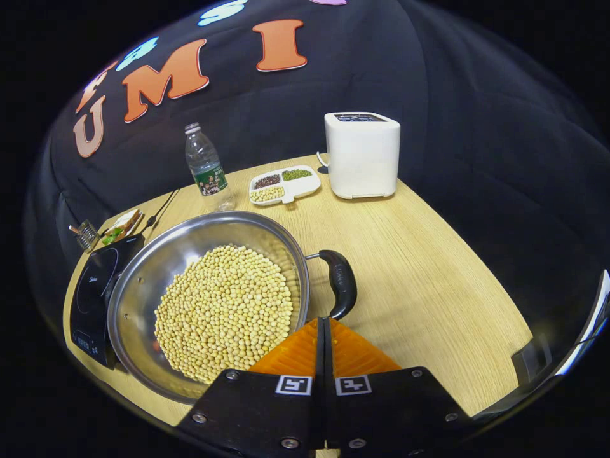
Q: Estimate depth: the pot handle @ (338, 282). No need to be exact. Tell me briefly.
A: About 0.16 m.
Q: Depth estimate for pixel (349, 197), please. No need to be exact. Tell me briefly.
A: Maybe 0.37 m.
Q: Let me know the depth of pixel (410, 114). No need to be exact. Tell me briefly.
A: Roughly 0.60 m.
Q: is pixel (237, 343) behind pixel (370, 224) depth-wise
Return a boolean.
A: false
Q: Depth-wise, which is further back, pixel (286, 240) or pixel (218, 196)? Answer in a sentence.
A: Pixel (218, 196) is further.
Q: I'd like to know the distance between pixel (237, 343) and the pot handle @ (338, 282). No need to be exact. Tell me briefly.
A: About 0.14 m.
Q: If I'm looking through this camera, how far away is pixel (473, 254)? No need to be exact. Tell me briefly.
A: 0.22 m, roughly.
